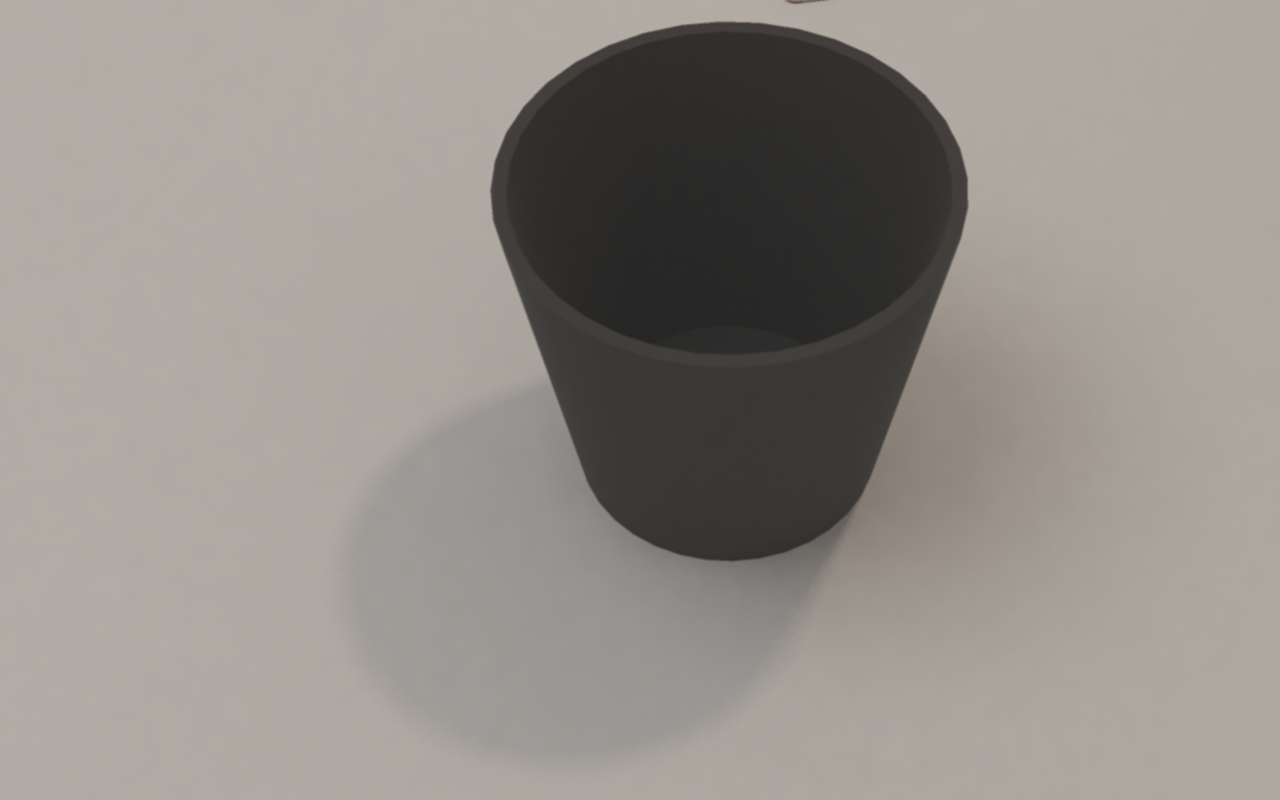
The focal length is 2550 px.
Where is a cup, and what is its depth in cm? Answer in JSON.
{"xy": [730, 254], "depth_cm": 54.5}
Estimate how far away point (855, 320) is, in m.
0.537
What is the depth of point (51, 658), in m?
0.512
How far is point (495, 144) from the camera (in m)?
0.600
